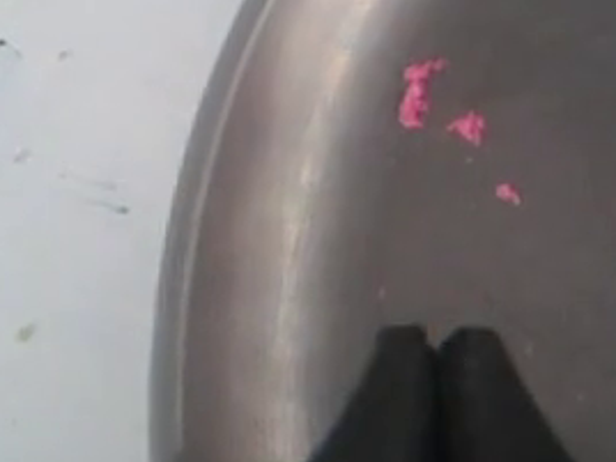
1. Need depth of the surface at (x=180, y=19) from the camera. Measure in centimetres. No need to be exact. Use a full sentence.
Measured from the camera, the surface at (x=180, y=19) is 18 cm away.
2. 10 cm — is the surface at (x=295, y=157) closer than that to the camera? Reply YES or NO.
NO
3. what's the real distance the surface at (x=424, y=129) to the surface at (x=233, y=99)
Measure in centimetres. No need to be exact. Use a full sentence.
The surface at (x=424, y=129) and the surface at (x=233, y=99) sit about 3 cm from each other.
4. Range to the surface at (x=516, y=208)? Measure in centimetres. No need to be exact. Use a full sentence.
The surface at (x=516, y=208) is at a depth of 16 cm.
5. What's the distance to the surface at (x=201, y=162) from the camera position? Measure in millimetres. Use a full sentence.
From where the picture was taken, the surface at (x=201, y=162) is about 166 mm away.
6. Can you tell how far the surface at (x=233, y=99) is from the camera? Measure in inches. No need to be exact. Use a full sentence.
From the lens, the surface at (x=233, y=99) is about 7 in away.
